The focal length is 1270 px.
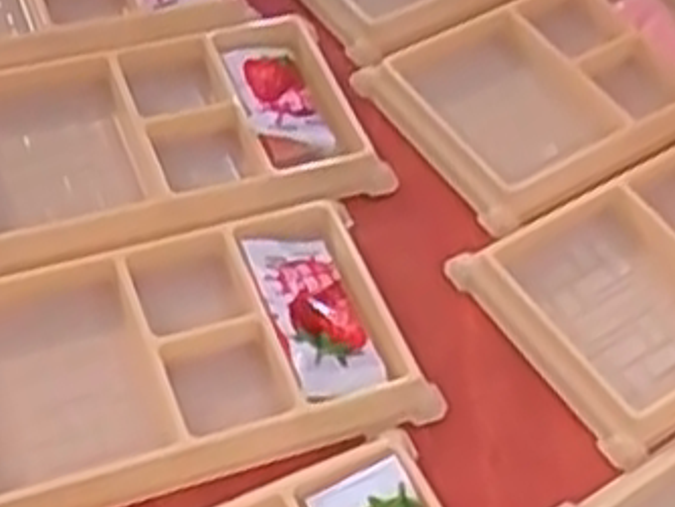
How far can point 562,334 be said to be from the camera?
0.38 meters

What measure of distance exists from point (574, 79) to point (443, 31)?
0.158 ft

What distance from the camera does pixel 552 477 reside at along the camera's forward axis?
0.36m

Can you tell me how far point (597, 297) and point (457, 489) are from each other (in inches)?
3.13

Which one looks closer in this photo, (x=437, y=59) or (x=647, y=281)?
(x=647, y=281)

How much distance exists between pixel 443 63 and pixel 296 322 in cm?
12.7

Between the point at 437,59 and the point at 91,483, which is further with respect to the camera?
the point at 437,59

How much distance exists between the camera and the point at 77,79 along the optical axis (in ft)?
1.35

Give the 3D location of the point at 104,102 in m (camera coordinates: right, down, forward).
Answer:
(-0.076, -0.050, 0.412)

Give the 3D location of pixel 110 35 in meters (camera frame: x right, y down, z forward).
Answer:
(-0.076, -0.073, 0.421)

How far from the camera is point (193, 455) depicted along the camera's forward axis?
0.34 metres

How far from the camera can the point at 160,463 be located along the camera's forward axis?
33.9 cm

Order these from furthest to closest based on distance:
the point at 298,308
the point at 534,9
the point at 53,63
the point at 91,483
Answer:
the point at 534,9, the point at 53,63, the point at 298,308, the point at 91,483

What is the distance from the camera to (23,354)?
361 mm

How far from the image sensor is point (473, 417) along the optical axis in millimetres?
372

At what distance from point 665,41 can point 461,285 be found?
138mm

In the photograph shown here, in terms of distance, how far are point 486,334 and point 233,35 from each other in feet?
0.44

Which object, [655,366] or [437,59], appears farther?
[437,59]

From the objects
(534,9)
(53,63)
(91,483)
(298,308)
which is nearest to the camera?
(91,483)

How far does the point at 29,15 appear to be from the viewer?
0.44 meters

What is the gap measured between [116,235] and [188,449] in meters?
0.07

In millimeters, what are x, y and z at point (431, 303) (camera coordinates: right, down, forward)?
(28, 15, 390)

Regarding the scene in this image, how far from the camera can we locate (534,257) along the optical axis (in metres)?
0.40
